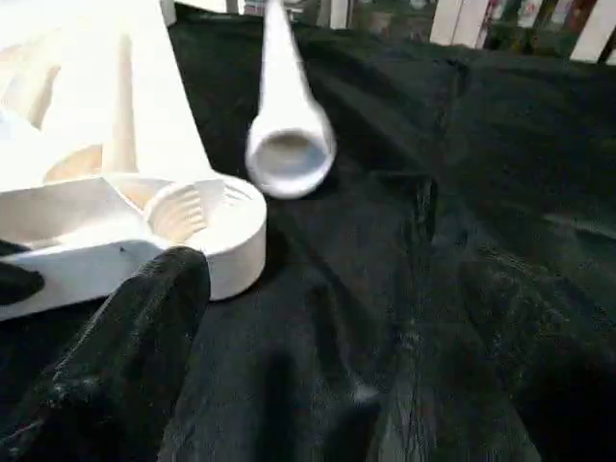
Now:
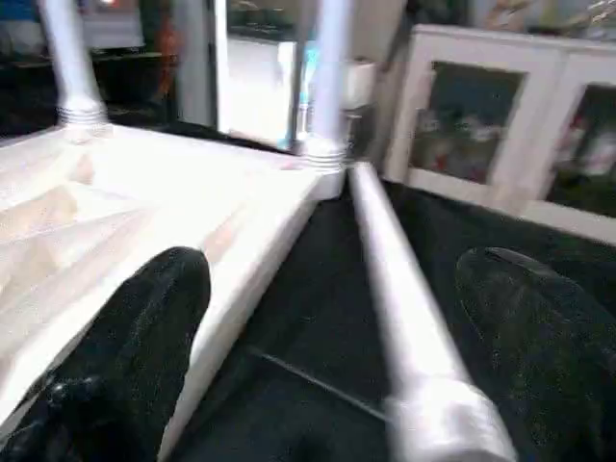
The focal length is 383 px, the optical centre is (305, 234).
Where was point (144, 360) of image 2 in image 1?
on the gripper
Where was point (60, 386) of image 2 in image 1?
on the gripper
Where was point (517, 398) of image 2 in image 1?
on the gripper
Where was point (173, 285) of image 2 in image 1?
on the gripper
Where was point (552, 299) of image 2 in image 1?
on the gripper
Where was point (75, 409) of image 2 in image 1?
on the gripper
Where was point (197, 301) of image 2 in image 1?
on the gripper
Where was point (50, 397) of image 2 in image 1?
on the gripper
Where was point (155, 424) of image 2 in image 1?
on the gripper
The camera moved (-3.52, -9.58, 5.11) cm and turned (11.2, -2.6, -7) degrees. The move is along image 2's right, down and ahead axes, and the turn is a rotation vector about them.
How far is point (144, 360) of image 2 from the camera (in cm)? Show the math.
In image 1: it moves with the camera, so can't triangulate
Estimated depth ~ 6.6 cm
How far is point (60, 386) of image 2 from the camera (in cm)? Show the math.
In image 1: it moves with the camera, so can't triangulate
Estimated depth ~ 5.4 cm
